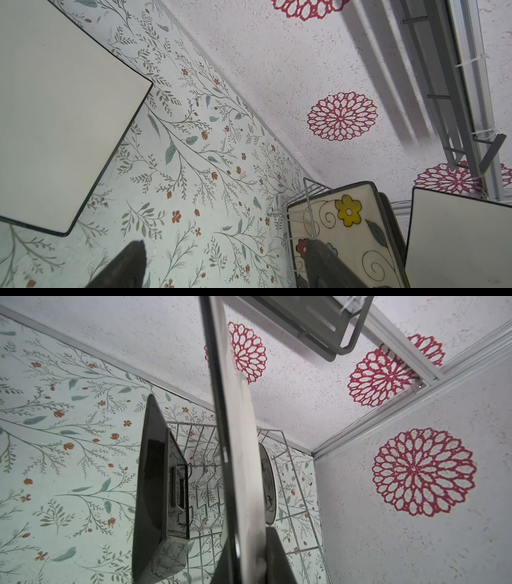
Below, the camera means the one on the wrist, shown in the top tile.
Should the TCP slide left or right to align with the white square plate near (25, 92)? left
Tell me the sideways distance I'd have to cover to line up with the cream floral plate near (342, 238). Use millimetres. 204 millimetres right
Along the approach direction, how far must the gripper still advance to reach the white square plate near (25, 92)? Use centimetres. approx. 16.2 centimetres
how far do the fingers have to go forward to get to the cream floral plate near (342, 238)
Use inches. approx. 7.1 inches
